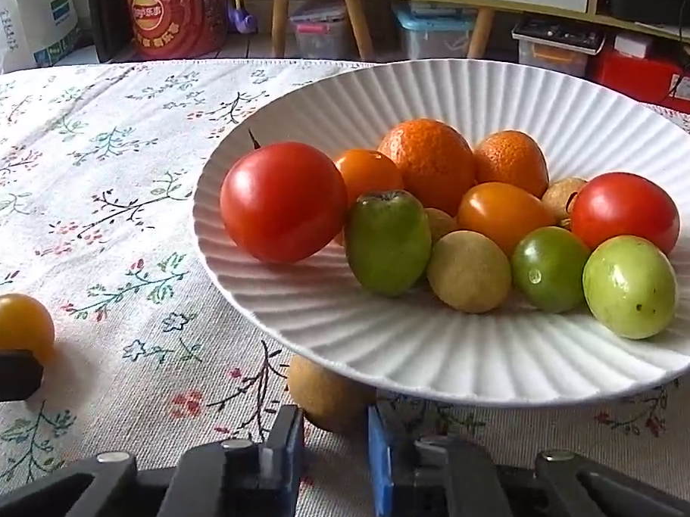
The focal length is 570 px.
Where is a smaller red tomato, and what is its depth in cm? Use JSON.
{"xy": [625, 213], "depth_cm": 16.0}
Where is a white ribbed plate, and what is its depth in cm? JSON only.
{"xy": [491, 372], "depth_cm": 13.7}
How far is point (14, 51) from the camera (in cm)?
135.2
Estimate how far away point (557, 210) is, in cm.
19.4
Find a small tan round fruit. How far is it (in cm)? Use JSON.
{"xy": [332, 393], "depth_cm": 15.0}
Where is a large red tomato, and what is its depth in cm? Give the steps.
Location: (284, 202)
Edges: (226, 231), (340, 174)
Span in pixels = √((340 - 226)² + (231 - 174)²) = 127 px
Actual span ≈ 3.8 cm
Distance = focal length · actual span / span in pixels = 570 · 3.8 / 127 = 17.1 cm
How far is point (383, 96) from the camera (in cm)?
26.5
